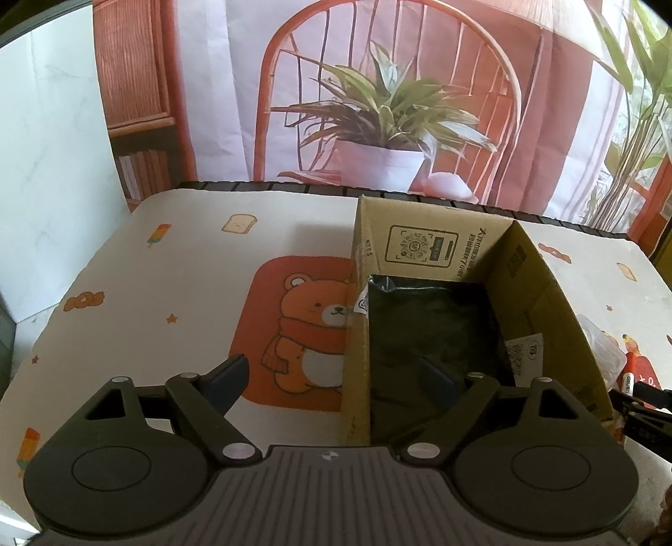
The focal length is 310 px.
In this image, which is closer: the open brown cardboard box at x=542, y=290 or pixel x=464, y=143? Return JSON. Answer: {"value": "open brown cardboard box at x=542, y=290"}
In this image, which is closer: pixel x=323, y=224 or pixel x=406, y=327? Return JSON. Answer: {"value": "pixel x=406, y=327"}
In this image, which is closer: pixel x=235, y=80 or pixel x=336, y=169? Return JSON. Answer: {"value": "pixel x=235, y=80"}
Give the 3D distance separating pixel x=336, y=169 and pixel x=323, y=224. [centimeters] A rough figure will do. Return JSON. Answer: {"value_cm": 14}
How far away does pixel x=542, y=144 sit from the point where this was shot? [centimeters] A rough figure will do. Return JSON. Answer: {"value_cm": 39}
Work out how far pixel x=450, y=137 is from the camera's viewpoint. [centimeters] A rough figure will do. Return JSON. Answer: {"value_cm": 43}
